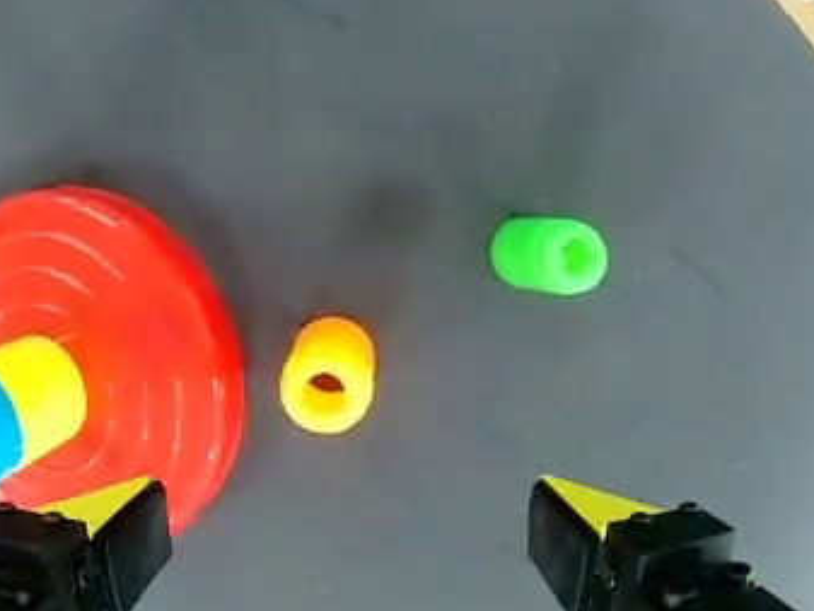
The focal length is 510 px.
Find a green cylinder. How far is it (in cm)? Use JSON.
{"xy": [556, 257], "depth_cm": 14.8}
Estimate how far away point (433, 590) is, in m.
0.222
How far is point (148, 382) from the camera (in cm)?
18.4
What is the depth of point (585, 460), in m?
0.213
